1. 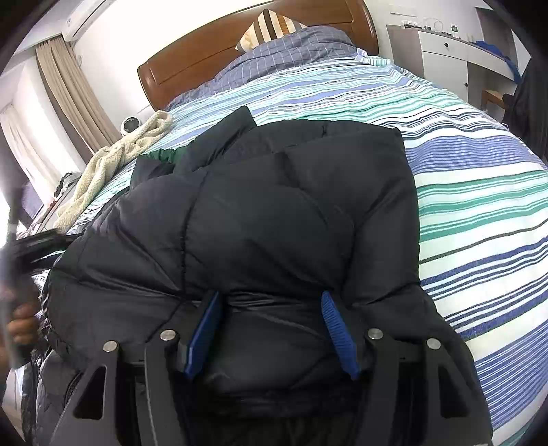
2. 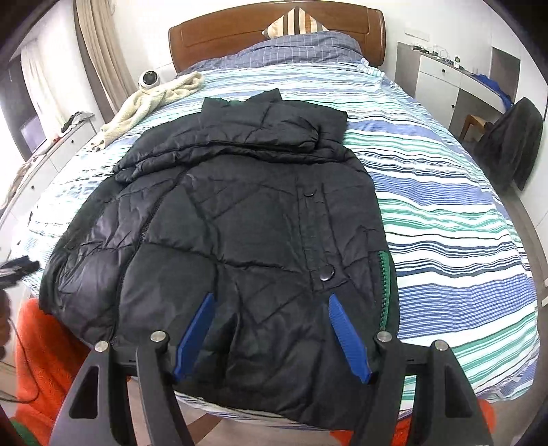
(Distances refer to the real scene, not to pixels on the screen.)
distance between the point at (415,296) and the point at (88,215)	49.1 centimetres
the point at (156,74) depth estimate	144.4 centimetres
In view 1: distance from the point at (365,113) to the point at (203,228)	27.9 centimetres
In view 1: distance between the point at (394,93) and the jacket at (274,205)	36.7 centimetres
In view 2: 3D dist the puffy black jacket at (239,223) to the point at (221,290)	7.0 centimetres
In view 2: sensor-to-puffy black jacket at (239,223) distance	20.2 centimetres
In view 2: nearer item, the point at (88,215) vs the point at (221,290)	the point at (221,290)
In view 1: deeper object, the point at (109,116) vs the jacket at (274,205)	the point at (109,116)
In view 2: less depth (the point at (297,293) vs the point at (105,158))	the point at (297,293)
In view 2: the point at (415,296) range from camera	17.4 centimetres
